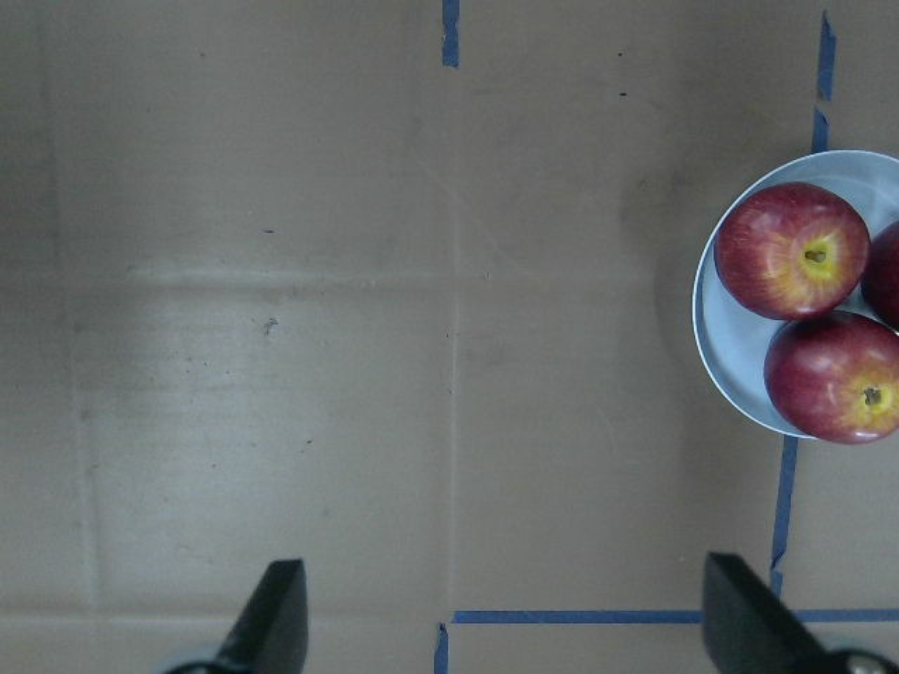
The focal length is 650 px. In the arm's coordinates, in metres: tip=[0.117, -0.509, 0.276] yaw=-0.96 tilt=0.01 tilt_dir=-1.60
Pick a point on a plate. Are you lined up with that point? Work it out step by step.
Plate: at (735, 336)
Going straight down, the gripper lands at: (468, 384)
Error right in the picture ≈ 0.173 m
Error up in the picture ≈ 0.029 m
Picture right, in the arm's axes = (cos(yaw), sin(yaw)) = (cos(-0.96), sin(-0.96)) = (0.574, -0.819)
Picture up, in the arm's axes = (-sin(yaw), cos(yaw)) = (0.819, 0.574)
Move = error right * picture right + error up * picture up = 0.173 * (0.574, -0.819) + 0.029 * (0.819, 0.574) = (0.123, -0.125) m
Target = tip + move = (0.117, -0.509) + (0.123, -0.125) = (0.240, -0.634) m
Distance to move = sqrt(0.123^2 + (-0.125)^2) = 0.175 m
Lined up (within 0.02 m)? 0.175 >= 0.02, so no
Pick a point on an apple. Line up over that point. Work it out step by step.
Apple: at (791, 246)
Going straight down, the gripper lands at: (468, 384)
Error right in the picture ≈ 0.175 m
Error up in the picture ≈ 0.085 m
Picture right, in the arm's axes = (cos(yaw), sin(yaw)) = (cos(-0.96), sin(-0.96)) = (0.574, -0.819)
Picture up, in the arm's axes = (-sin(yaw), cos(yaw)) = (0.819, 0.574)
Move = error right * picture right + error up * picture up = 0.175 * (0.574, -0.819) + 0.085 * (0.819, 0.574) = (0.170, -0.095) m
Target = tip + move = (0.117, -0.509) + (0.170, -0.095) = (0.287, -0.604) m
Distance to move = sqrt(0.170^2 + (-0.095)^2) = 0.195 m
Lined up before the move (within 0.02 m)? 0.195 >= 0.02, so no
